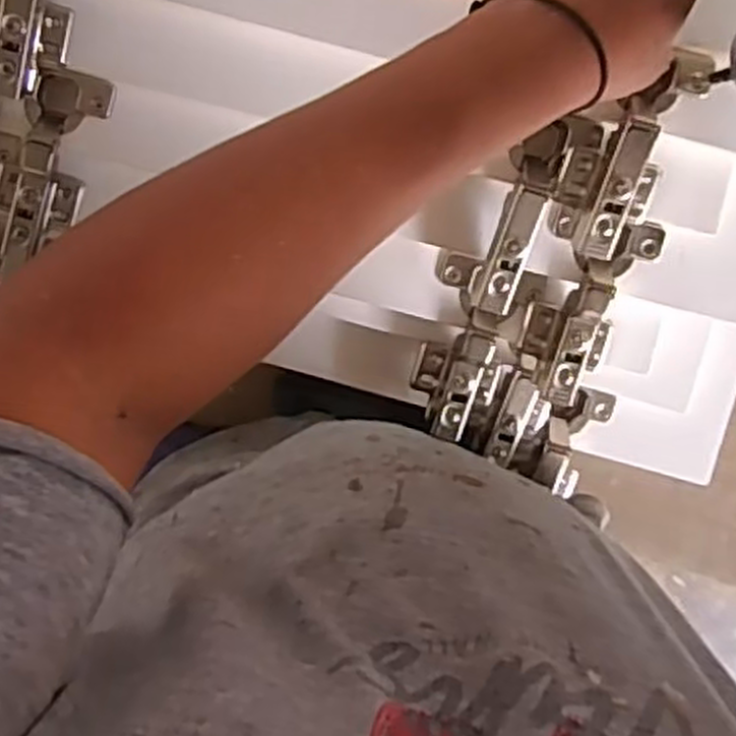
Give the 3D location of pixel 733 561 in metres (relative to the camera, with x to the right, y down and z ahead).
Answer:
(0.231, 0.115, 0.620)

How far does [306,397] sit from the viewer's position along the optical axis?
530mm

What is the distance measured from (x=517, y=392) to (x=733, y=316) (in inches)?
4.97

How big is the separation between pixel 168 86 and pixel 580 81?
228 mm

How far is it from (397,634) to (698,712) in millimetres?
98

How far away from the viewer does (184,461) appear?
0.53m

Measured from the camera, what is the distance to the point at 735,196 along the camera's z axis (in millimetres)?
468

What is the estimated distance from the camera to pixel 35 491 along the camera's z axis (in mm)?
217

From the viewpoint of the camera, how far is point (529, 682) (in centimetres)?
28.7

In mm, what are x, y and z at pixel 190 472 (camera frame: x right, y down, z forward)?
(-115, 60, 517)

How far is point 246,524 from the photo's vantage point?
381 mm

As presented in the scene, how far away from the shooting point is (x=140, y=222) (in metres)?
0.25

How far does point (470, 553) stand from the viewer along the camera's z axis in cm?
33.7

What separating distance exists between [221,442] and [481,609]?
0.26m

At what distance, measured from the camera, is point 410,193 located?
29.5cm

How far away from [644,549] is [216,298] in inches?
17.28

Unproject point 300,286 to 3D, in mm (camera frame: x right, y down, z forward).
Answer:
(-25, -31, 282)

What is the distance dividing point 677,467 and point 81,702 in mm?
440
